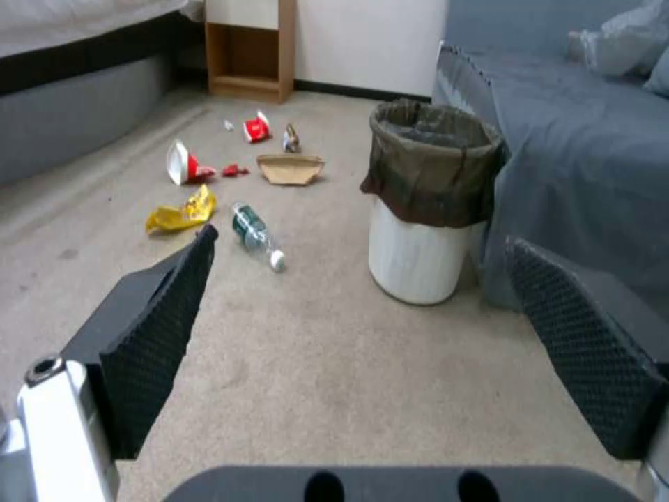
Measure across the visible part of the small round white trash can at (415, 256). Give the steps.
Physical span ≈ 18.8 cm
Opposite edges: (369, 242), (460, 271)
Apparent span = √((460 − 369)² + (271 − 242)²) = 96 px
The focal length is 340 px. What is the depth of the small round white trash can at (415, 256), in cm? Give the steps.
Distance = focal length × physical span ÷ apparent span = 340 × 18.8 ÷ 96 = 66.6 cm
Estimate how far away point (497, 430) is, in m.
0.488
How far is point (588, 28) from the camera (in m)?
1.498
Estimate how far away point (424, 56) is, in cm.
187.0
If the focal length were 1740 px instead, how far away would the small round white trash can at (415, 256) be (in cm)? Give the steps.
Distance = focal length × physical span ÷ apparent span = 1740 × 18.8 ÷ 96 = 340.8 cm
